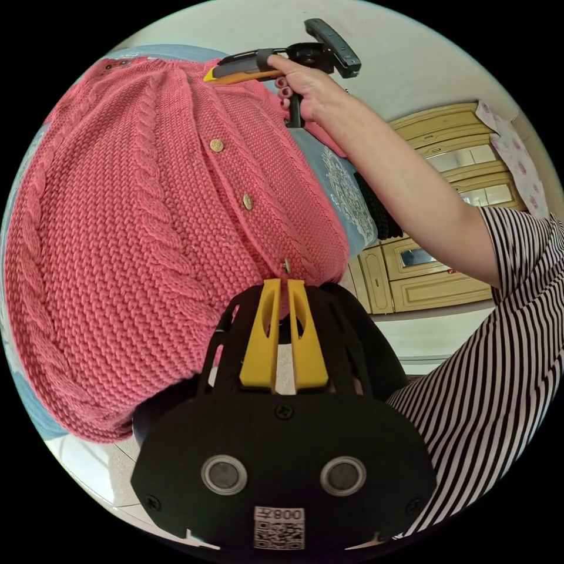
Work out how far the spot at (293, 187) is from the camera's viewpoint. I'd estimate 0.233 metres.
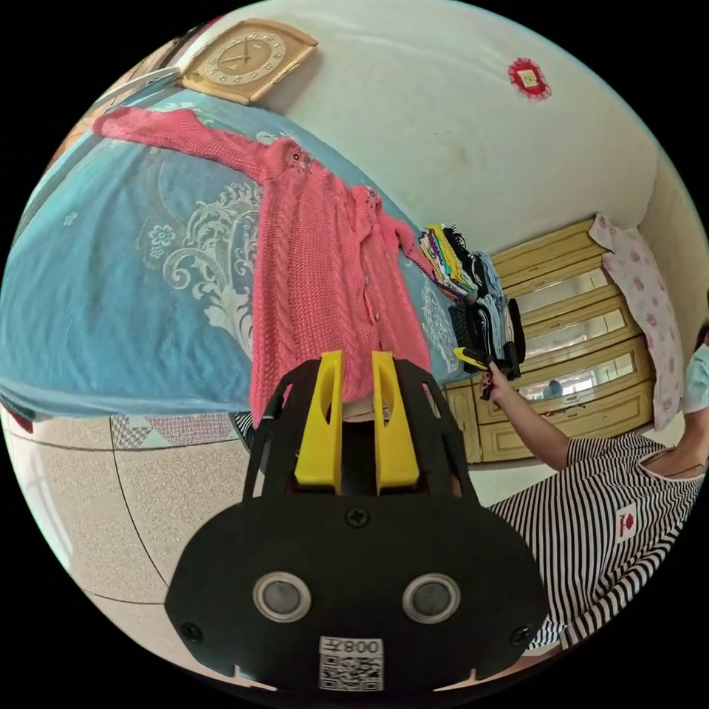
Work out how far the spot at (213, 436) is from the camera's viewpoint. I'd estimate 0.585 metres.
